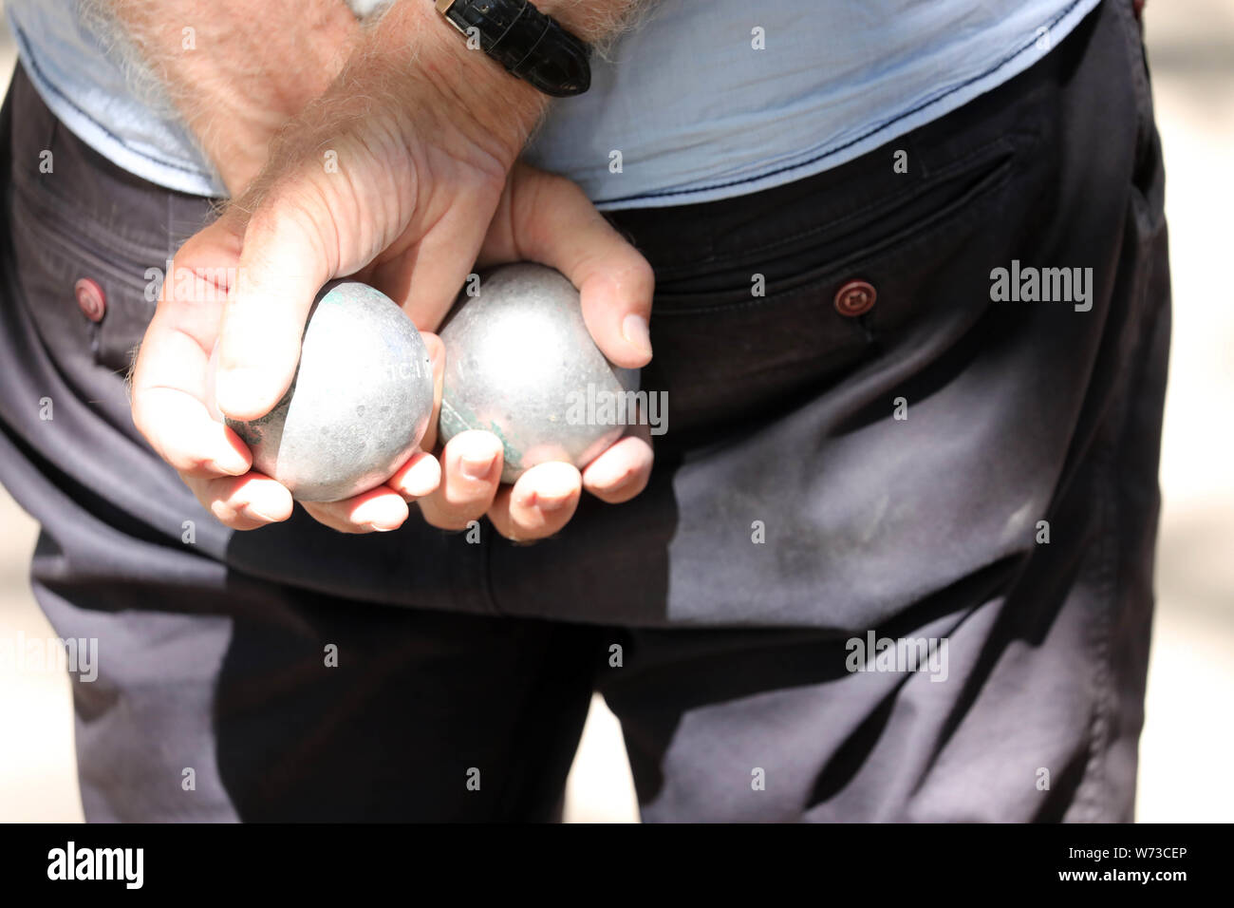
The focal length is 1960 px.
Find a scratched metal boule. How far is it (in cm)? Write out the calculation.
Pixel: (345, 399)
Endpoints: (301, 501), (393, 300)
Span in pixels = √((393 − 301)² + (501 − 300)²) = 221 px
Actual span ≈ 7.2 cm
Depth = focal length × actual span / span in pixels = 1960 × 7.2 / 221 = 63.9 cm
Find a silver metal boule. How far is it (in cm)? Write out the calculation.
Pixel: (531, 372)
Endpoints: (481, 278), (590, 461)
Span in pixels = √((590 − 481)² + (461 − 278)²) = 213 px
Actual span ≈ 7.4 cm
Depth = focal length × actual span / span in pixels = 1960 × 7.4 / 213 = 68.1 cm
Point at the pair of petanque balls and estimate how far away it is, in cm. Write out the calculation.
Pixel: (479, 389)
Endpoints: (231, 426), (634, 370)
Span in pixels = √((634 − 231)² + (426 − 370)²) = 407 px
Actual span ≈ 13.7 cm
Depth = focal length × actual span / span in pixels = 1960 × 13.7 / 407 = 66.0 cm
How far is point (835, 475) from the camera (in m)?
0.736
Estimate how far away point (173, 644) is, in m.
0.791
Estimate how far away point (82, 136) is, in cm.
71.6
